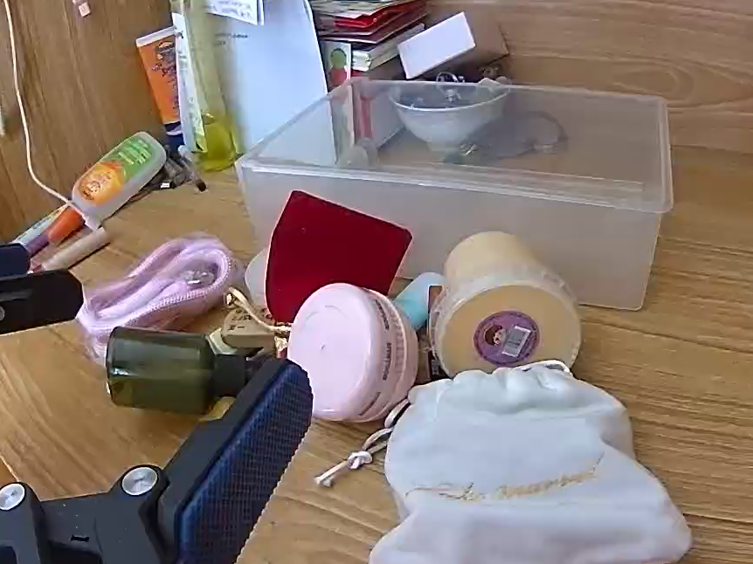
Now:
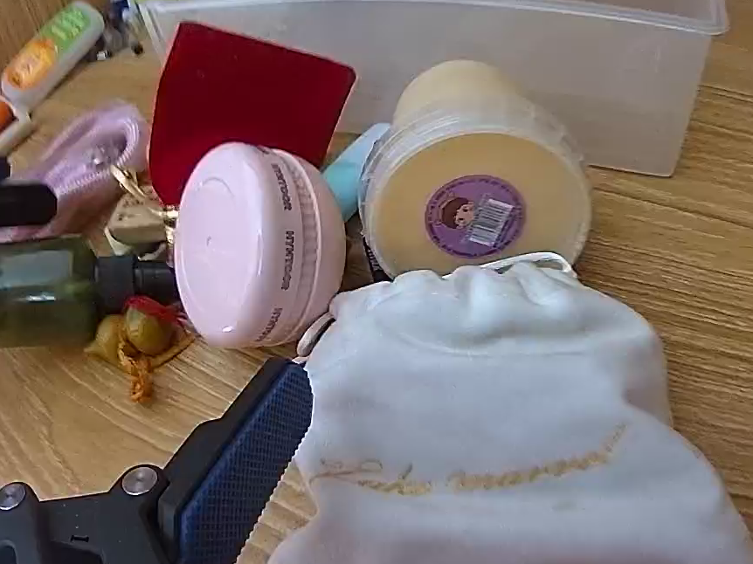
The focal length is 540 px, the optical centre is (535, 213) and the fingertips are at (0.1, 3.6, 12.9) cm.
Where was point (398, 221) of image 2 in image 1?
[457, 341]
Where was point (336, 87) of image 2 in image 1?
[398, 244]
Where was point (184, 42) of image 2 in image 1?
[294, 206]
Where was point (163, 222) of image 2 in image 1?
[273, 333]
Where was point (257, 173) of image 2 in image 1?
[364, 305]
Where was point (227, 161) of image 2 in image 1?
[339, 295]
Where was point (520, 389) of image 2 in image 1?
[539, 436]
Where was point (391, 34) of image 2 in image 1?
[438, 208]
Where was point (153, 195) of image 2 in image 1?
[266, 313]
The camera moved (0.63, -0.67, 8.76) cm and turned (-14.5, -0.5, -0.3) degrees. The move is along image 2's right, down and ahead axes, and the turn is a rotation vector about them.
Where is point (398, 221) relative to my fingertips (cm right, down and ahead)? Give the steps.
Match in image 1: (457, 341)
Lens distortion: small
With the camera's turn undone = (457, 341) rotated by (14.5, 0.5, 0.3) degrees = (464, 202)
Parallax in x = 464 − 398 = 66 px
Pixels from centre = 464 − 535 = -71 px
Depth = (focal length × move right − pixels from centre × move ahead) / parallax = (540 × 0.63 − (-71) × 8.76) / 66 = (340.2 − (-621.96)) / 66 = 962.16 / 66 = 14.6 cm
Right of the camera = (x − centre x) × depth / focal length = (398 − 535) × 14.6 / 540 = -3.7 cm
Down from the camera = (y − centre y) × depth / focal length = (221 − 213) × 14.6 / 540 = 0.2 cm
From the fingertips = (right, down, depth) − fingertips = (-3.7, 0.2, 14.6) − (0.1, 3.6, 12.9) = (-3.8, -3.4, 1.7) cm
Between the fingers? no
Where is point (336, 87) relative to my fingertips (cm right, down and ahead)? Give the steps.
Match in image 1: (398, 244)
Lens distortion: too large to triangulate
Depth by eye ≈ 20.5 cm
Right of the camera ≈ -8.1 cm
Down from the camera ≈ -5.1 cm
From the fingertips = (right, down, depth) − fingertips = (-8.1, -5.1, 20.5) − (0.1, 3.6, 12.9) = (-8.2, -8.7, 7.6) cm
Between the fingers? no
